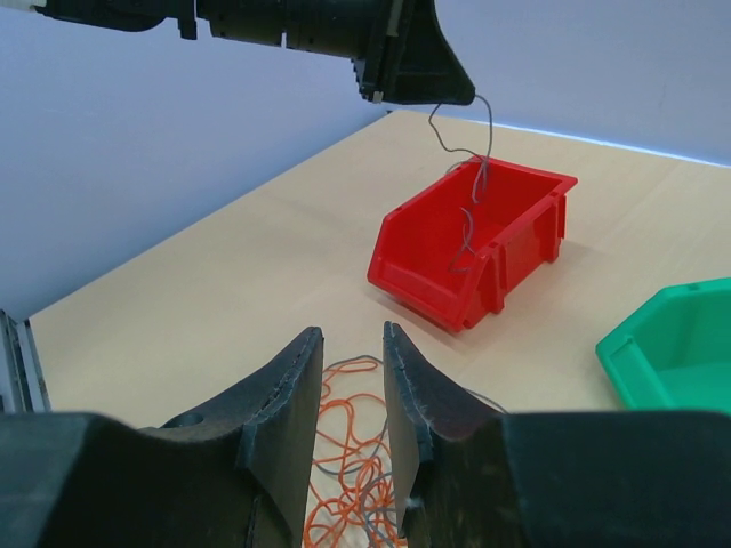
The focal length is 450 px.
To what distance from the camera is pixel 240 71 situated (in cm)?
70.9

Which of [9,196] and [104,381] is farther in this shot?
[9,196]

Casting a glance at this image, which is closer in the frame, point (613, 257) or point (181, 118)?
point (613, 257)

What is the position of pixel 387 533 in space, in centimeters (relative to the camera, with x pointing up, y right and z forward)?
(-16.7, 1.3, 29.2)

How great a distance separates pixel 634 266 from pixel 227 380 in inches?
15.78

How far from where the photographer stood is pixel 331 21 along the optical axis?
0.293 meters

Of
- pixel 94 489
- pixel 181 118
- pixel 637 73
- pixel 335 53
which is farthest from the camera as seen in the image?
pixel 181 118

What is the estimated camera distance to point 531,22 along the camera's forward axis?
586 millimetres

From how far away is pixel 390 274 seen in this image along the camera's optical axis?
0.438 meters

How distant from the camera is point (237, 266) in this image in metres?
0.582

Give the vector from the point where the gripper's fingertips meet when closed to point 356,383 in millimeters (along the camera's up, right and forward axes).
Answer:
(-73, -4, 245)

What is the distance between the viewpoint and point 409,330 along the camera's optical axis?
1.399 ft

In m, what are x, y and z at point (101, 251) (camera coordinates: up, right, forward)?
(0.039, -0.404, 0.678)

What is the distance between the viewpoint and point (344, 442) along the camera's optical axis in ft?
1.154

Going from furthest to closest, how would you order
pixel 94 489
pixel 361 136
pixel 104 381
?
pixel 361 136 > pixel 104 381 > pixel 94 489

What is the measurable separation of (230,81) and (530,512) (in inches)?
30.81

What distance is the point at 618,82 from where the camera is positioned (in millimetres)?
549

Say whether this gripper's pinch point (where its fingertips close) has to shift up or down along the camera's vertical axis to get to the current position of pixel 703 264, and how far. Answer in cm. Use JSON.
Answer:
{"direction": "up", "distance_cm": 3.1}

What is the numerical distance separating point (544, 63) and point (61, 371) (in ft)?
2.341

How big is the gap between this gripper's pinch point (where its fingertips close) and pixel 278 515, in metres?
0.075

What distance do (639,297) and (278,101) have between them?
629 millimetres

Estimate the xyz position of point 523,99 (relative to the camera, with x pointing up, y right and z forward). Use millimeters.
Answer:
(263, 231, 665)

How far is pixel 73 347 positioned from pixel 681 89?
76.3 centimetres

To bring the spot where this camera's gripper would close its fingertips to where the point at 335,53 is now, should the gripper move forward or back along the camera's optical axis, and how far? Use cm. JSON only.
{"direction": "forward", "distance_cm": 16.5}

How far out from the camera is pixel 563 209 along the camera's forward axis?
415 mm

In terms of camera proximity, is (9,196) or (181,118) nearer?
(9,196)

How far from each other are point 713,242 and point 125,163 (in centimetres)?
73.1
